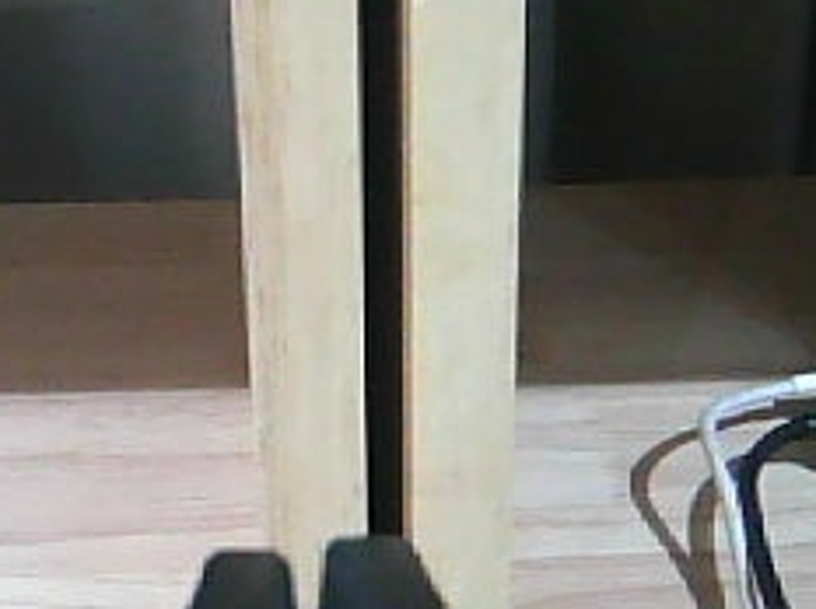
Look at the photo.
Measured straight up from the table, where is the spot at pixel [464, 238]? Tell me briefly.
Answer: Measured up from the table, the spot at pixel [464, 238] is at 12.6 centimetres.
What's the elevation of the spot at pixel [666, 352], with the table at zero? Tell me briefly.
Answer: Measured up from the table, the spot at pixel [666, 352] is at 0.0 centimetres.
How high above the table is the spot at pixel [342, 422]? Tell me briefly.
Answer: Measured up from the table, the spot at pixel [342, 422] is at 9.7 centimetres.
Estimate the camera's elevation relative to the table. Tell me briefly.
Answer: The lens's height over the table is 24.2 centimetres.
